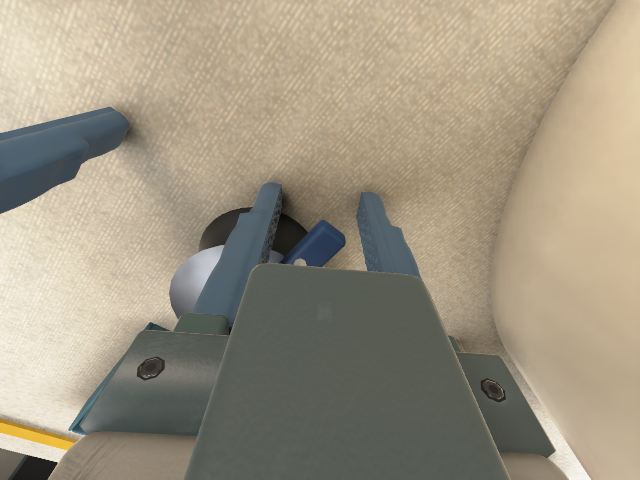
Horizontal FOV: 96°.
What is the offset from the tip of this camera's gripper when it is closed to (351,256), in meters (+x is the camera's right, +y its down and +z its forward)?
(0.021, 0.033, 0.024)

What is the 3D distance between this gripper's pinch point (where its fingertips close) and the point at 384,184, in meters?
0.038

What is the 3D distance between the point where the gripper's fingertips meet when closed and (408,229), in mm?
59

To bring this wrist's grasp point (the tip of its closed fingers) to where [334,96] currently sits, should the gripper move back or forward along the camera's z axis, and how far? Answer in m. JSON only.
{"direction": "back", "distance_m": 0.027}

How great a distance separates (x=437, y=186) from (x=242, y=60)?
0.392 ft

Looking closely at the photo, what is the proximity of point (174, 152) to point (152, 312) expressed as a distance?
126 millimetres

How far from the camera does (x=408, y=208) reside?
17.3cm

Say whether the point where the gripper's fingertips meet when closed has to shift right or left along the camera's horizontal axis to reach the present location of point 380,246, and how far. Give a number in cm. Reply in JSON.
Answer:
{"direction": "right", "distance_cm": 2.4}

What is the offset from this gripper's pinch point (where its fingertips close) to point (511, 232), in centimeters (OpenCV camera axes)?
(11.2, 1.8, 0.3)

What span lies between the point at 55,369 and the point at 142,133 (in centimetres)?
23.6

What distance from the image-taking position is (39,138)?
0.097 meters

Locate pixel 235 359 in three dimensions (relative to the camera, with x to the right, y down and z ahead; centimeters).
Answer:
(-1.0, 1.4, 3.5)

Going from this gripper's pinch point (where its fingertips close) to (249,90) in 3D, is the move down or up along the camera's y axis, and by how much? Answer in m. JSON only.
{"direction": "up", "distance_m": 0.049}

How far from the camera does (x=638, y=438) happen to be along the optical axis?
0.109 meters

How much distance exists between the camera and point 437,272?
0.656ft

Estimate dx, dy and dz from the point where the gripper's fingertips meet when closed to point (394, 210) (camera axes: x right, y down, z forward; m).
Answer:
(0.044, 0.005, 0.007)

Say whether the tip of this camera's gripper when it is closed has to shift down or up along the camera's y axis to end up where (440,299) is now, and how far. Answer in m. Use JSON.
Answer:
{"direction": "down", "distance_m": 0.066}

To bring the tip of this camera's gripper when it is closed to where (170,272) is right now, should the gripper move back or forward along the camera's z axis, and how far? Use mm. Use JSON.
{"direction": "forward", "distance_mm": 28}

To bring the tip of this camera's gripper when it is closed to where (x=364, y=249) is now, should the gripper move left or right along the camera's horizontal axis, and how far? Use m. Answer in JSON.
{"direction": "right", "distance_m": 0.021}

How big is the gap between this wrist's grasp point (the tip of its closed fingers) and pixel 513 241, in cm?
11.5
